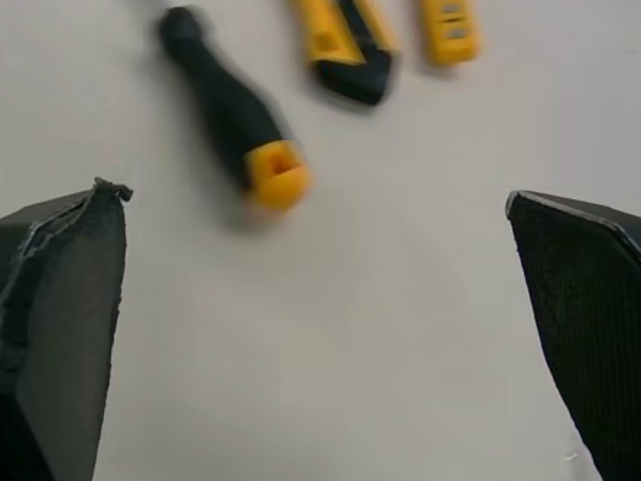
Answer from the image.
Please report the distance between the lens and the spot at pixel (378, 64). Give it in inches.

approximately 8.9 inches

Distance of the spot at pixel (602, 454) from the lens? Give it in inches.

approximately 2.9 inches

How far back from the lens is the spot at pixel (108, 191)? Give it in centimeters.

approximately 9.3 centimeters

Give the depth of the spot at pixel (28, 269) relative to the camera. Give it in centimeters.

approximately 6.1 centimeters

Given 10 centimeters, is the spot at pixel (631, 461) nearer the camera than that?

yes

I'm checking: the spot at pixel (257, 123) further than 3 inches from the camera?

yes

